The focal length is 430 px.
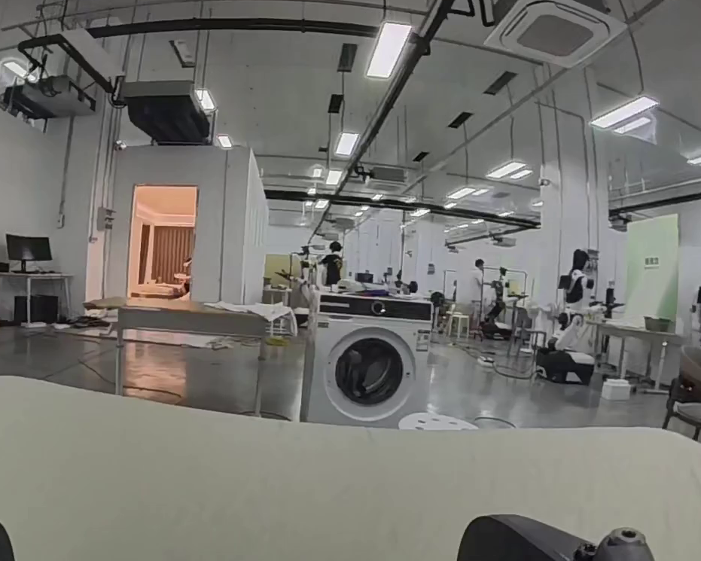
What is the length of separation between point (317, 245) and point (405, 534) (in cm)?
777.6

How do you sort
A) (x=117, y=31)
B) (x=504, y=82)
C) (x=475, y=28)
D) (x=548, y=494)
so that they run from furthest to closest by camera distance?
(x=504, y=82) > (x=475, y=28) > (x=117, y=31) > (x=548, y=494)

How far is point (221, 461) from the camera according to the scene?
0.663 meters

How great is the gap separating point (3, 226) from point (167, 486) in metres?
6.044

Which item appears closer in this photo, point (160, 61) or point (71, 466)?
point (71, 466)

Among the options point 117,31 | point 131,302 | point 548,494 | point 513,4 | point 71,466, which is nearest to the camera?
point 71,466

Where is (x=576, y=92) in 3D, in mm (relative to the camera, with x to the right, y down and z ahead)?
(4404, -3456, 7020)

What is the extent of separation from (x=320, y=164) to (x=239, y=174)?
8.082ft

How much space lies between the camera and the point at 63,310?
5.535 metres

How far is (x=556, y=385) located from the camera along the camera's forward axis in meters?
4.672

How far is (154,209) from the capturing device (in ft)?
22.601

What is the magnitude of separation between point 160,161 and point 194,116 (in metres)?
1.298

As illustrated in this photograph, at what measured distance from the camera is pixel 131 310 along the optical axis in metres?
1.846

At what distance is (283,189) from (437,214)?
3.148m

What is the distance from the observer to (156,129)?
5.851m

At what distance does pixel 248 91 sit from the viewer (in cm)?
847.0

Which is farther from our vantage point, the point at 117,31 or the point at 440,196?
the point at 440,196

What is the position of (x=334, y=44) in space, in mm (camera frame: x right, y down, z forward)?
(-70, -4331, 7182)

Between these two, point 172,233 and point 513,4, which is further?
point 172,233

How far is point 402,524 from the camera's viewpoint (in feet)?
1.784

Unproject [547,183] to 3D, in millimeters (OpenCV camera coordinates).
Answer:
(3657, -1760, 7324)

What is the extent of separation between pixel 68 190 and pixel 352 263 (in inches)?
204.59

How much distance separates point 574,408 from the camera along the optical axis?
11.781ft
